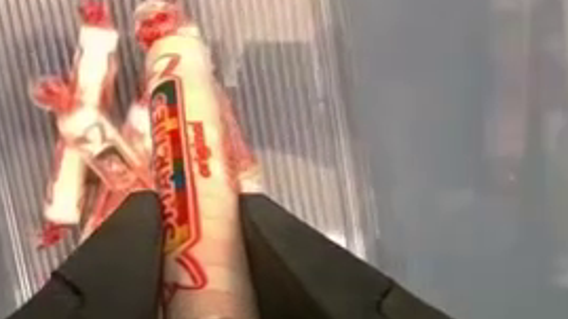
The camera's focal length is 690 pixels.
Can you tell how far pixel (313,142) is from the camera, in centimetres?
23.3
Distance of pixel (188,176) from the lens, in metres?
0.103
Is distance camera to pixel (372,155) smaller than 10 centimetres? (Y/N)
N
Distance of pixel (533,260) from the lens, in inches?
10.2
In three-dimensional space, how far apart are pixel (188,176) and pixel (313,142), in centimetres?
13.3
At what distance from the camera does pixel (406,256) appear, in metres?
0.249
